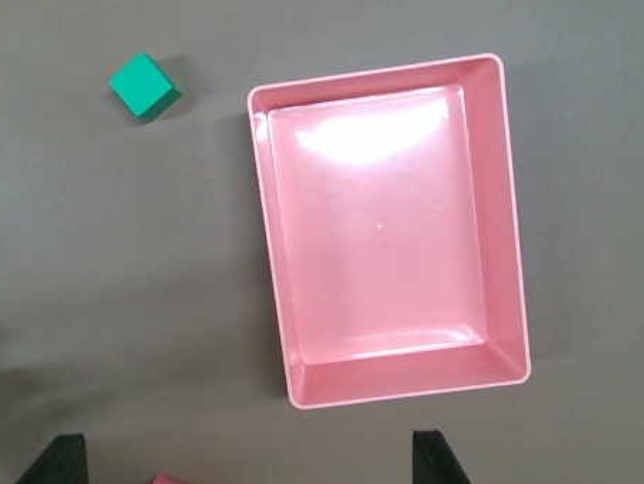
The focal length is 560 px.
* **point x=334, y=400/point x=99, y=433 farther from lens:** point x=99, y=433
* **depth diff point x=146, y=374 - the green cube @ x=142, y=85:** 9.0 centimetres
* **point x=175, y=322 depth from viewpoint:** 64.7 centimetres
